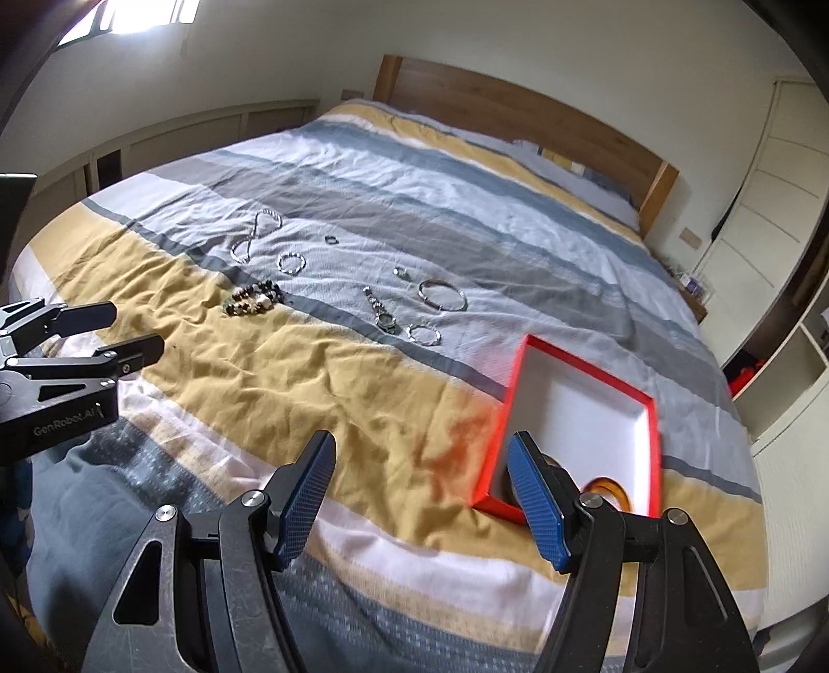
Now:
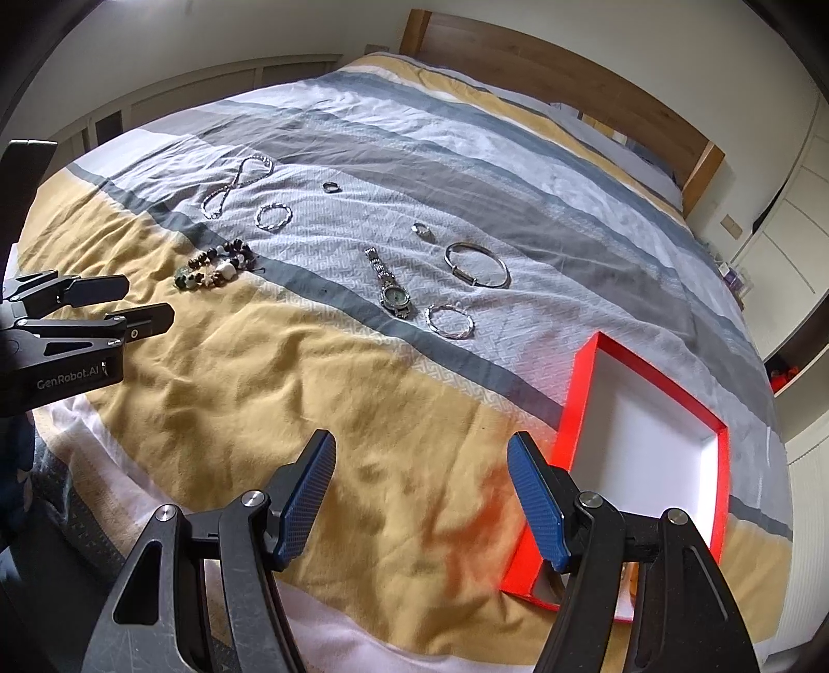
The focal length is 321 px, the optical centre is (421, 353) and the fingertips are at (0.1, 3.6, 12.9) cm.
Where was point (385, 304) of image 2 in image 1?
[380, 325]
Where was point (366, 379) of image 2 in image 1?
[371, 369]
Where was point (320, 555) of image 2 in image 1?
[350, 471]
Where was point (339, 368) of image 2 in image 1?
[353, 364]
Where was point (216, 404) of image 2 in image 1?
[273, 387]
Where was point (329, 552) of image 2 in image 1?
[356, 469]
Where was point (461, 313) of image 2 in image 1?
[431, 329]
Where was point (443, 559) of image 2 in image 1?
[428, 476]
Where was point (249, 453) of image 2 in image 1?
[304, 409]
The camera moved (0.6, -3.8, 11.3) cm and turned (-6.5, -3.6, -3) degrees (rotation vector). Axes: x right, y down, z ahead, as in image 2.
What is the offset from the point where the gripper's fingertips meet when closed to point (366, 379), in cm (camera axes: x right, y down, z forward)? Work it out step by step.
In image 1: (371, 369)
Lens distortion: small
With the camera's turn undone = (371, 369) rotated by (6.5, 3.6, 3) degrees = (392, 330)
Shift in y = 330 − 379 = -49 px
Pixels from centre = 330 − 353 = -23 px
Depth = (focal length × move down − pixels from centre × move ahead) ÷ shift = (321 × (-3.8) − (-23) × 11.3) ÷ (-49) = (-1219.8 − (-259.9)) ÷ (-49) = -959.9 ÷ (-49) = 19.6 cm
Right of the camera = (x − centre x) × depth ÷ focal length = (366 − 421) × 19.6 ÷ 321 = -3.4 cm
Down from the camera = (y − centre y) × depth ÷ focal length = (379 − 353) × 19.6 ÷ 321 = 1.6 cm
Offset = (right, down, depth) − fingertips = (-3.4, 1.6, 19.6) − (0.1, 3.6, 12.9) = (-3.5, -2.0, 6.7) cm
Is that point where the fingertips would close? no
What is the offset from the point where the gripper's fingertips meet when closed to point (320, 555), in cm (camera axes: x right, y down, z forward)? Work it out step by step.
In image 1: (350, 471)
Lens distortion: too large to triangulate
Estimated depth ≈ 13.0 cm
Right of the camera ≈ -5.0 cm
Down from the camera ≈ 10.0 cm
Offset = (right, down, depth) − fingertips = (-5.0, 10.0, 13.0) − (0.1, 3.6, 12.9) = (-5.1, 6.4, 0.1) cm
Is that point where the fingertips would close? no
